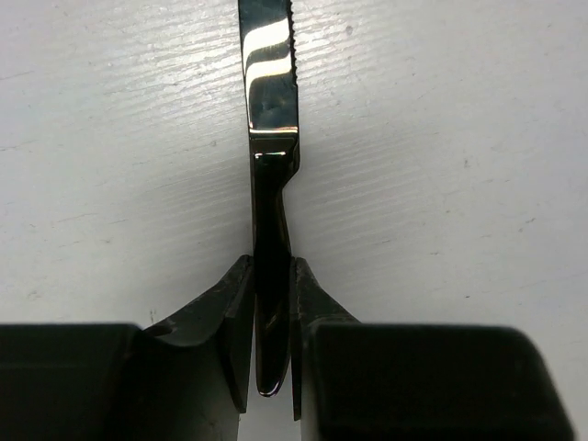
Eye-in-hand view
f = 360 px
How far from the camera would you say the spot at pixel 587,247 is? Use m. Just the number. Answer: 0.151
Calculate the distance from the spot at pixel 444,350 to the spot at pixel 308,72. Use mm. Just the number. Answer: 112
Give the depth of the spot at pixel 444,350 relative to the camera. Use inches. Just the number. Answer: 1.3
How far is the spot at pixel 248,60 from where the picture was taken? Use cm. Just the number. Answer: 11.9
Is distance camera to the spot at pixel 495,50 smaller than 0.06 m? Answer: no
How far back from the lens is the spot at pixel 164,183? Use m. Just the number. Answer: 0.132
